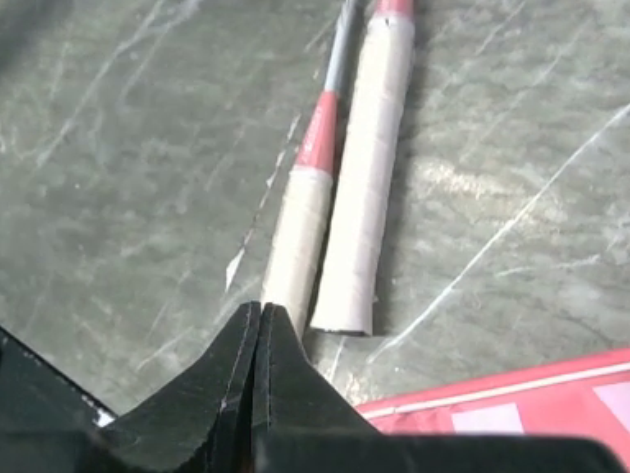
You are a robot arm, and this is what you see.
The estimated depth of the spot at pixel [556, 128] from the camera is 30.8 cm.
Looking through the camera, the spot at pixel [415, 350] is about 32.0 cm away.
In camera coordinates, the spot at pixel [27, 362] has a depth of 43.9 cm.
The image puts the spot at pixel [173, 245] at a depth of 39.9 cm.
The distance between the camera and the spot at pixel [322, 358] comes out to 34.1 cm.
